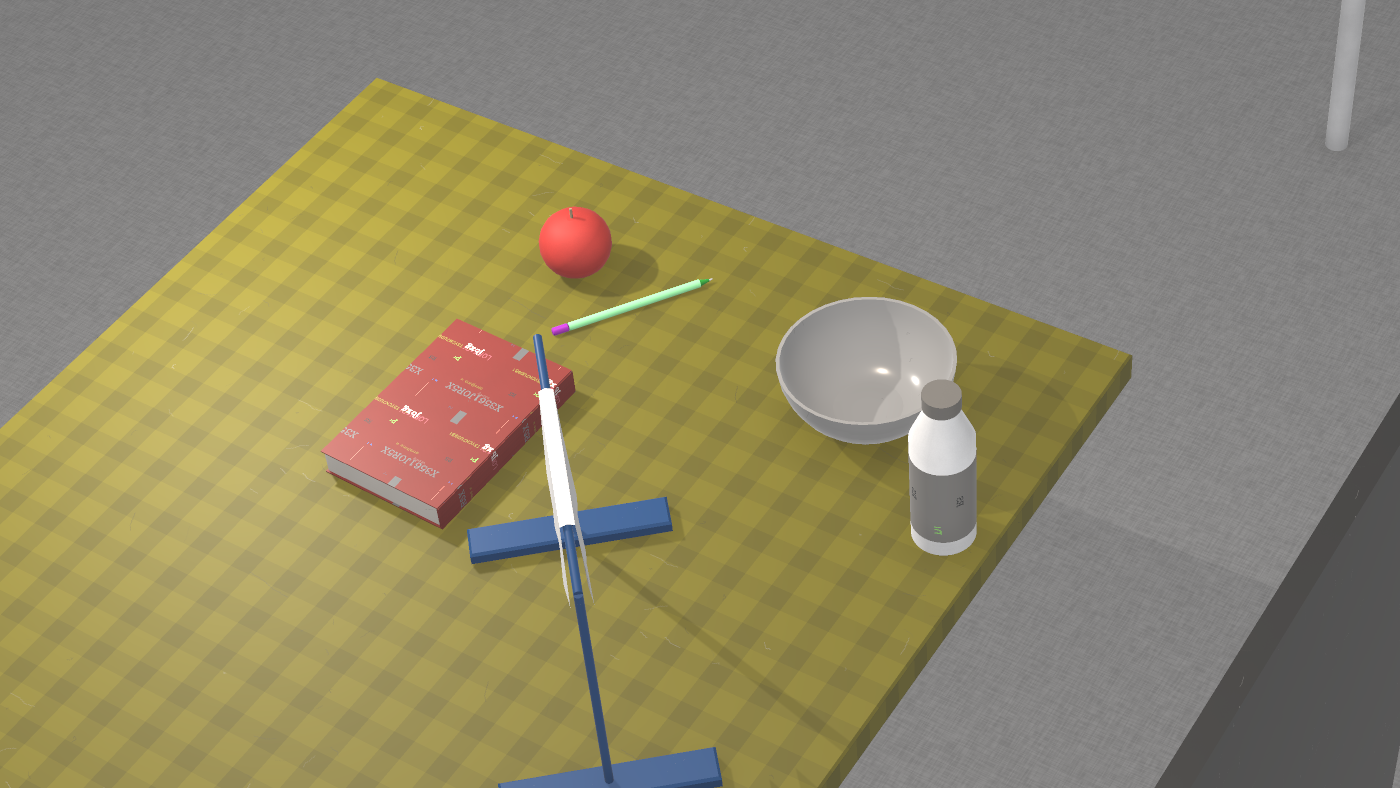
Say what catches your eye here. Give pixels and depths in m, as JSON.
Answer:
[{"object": "pen", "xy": [628, 306], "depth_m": 2.291}, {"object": "book", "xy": [446, 423], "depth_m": 2.184}]

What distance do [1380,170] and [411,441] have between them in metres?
1.648

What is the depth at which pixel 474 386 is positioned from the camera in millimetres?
2211

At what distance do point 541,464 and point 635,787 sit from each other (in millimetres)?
345

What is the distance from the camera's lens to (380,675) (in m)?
2.036

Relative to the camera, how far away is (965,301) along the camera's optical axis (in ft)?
7.456

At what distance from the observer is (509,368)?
222.3cm

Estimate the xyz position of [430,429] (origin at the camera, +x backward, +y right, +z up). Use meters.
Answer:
(-2.180, -0.219, -0.029)

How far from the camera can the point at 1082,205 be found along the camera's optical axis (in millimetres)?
3366

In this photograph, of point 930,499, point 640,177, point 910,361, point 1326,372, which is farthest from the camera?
point 1326,372

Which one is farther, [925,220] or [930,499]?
[925,220]

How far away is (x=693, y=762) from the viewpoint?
1.942m

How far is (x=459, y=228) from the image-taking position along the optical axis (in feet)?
7.832

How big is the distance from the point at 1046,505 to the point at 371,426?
1.066 metres

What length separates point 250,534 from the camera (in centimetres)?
214.8

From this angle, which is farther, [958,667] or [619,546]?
[958,667]

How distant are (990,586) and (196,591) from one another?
110.0cm

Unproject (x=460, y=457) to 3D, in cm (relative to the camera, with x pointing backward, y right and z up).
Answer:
(-215.6, -19.2, -5.1)
